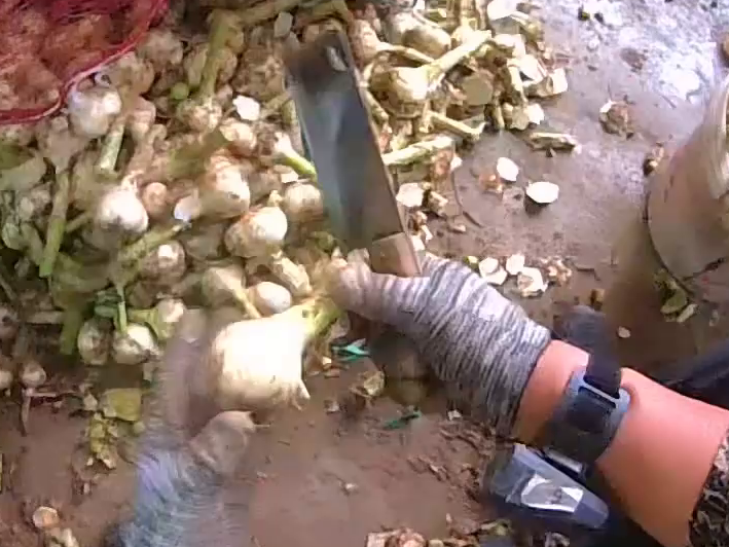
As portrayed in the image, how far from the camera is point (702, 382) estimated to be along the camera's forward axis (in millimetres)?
398

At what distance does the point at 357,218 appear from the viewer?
1.235ft

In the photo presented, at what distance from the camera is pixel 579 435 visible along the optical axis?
30.5 centimetres

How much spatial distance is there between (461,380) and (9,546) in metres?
0.669

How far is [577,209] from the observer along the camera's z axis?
2.544 ft

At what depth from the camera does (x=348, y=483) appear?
0.705m

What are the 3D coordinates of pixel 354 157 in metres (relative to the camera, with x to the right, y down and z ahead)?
(-0.006, -0.069, 0.372)

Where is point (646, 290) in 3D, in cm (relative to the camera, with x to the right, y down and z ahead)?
(36.6, 2.0, 76.3)

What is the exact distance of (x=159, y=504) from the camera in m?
0.309

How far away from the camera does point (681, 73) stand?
0.812 meters

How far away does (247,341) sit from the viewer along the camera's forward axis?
329mm

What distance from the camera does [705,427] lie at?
290mm

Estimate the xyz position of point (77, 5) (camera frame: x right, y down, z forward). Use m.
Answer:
(-0.264, -0.254, 0.510)
